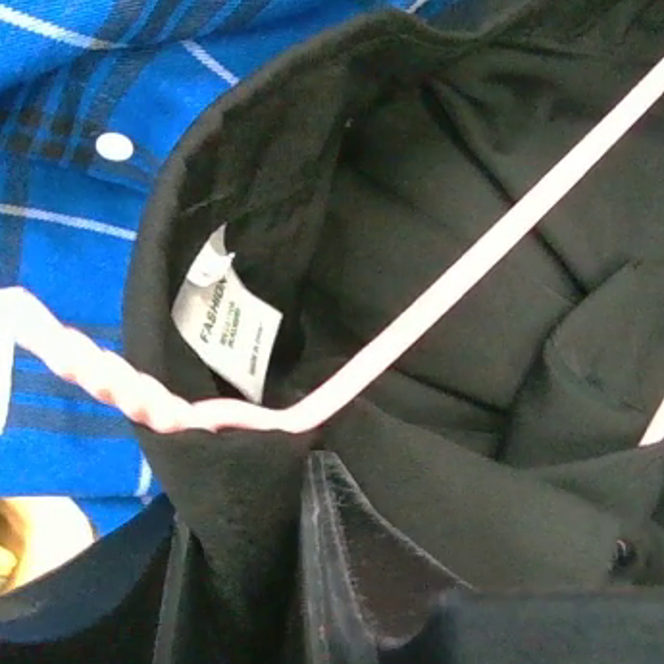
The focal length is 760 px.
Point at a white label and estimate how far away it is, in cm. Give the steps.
Location: (216, 314)
Edges: (191, 265), (265, 376)
Apparent size = √((265 - 191)² + (376 - 265)²) = 133 px
Real size ≈ 3.1 cm
Depth = focal length × real size / apparent size = 760 × 3.1 / 133 = 17.7 cm
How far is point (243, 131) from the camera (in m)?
0.150
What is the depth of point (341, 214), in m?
0.238
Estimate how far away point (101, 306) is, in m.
0.236
